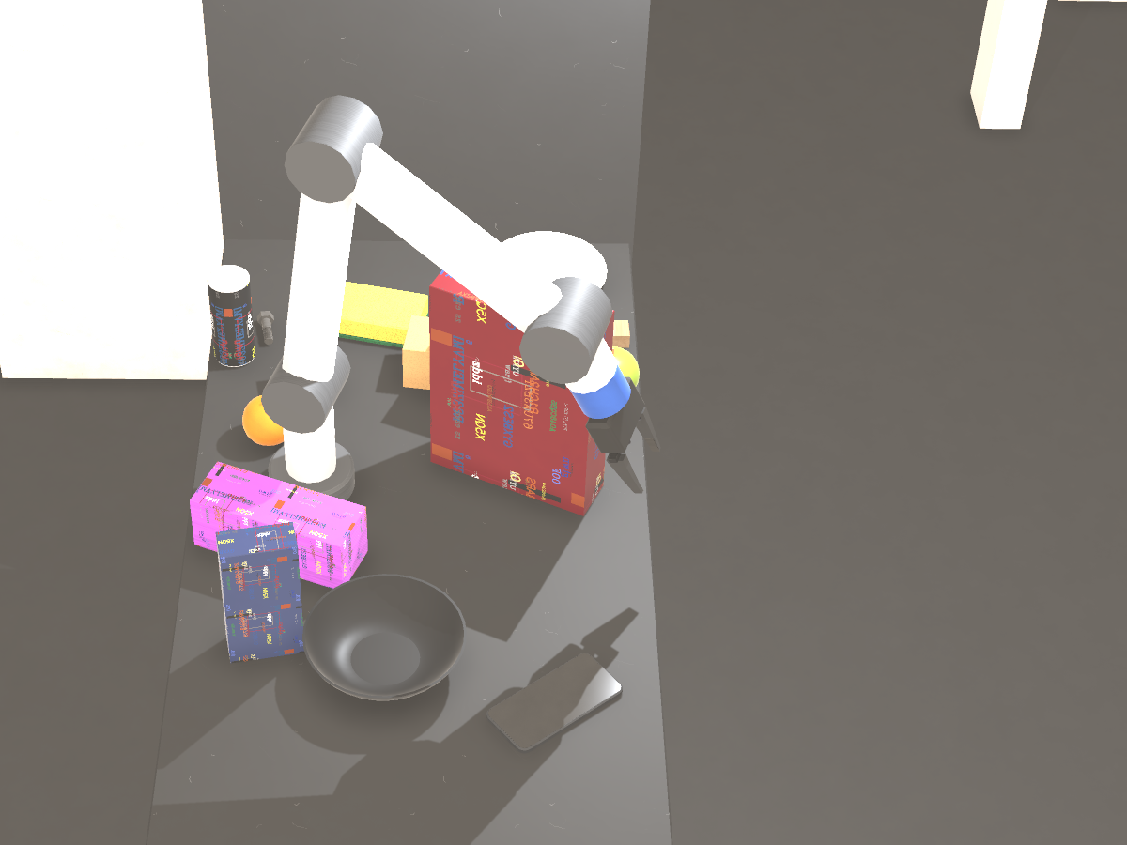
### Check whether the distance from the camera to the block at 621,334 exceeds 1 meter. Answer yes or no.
Yes

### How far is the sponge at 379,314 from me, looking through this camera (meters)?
2.97

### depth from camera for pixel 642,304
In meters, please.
4.46

